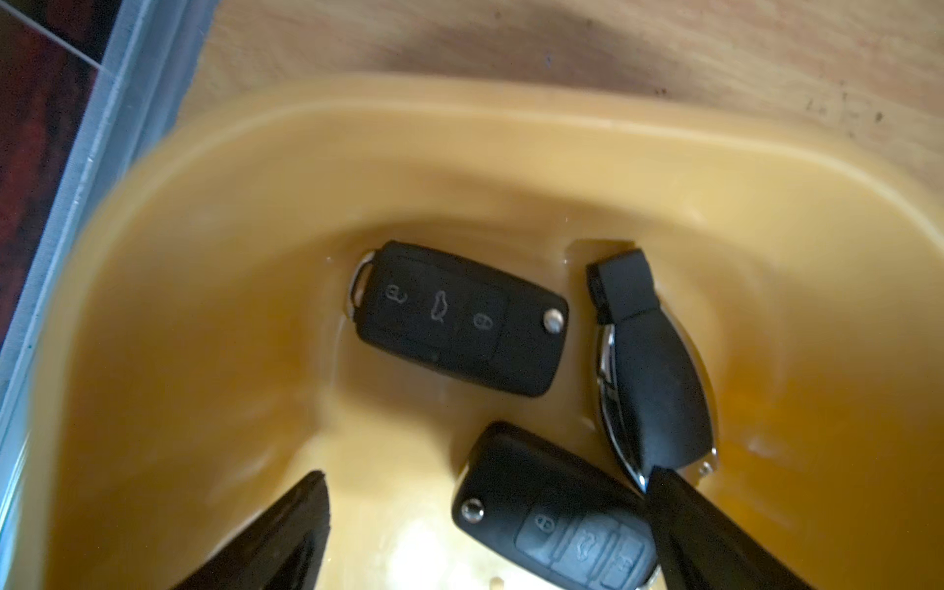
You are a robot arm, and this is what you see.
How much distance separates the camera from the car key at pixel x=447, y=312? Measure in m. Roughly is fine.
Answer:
~0.10 meters
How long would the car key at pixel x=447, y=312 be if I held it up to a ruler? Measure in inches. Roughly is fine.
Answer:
~3 inches
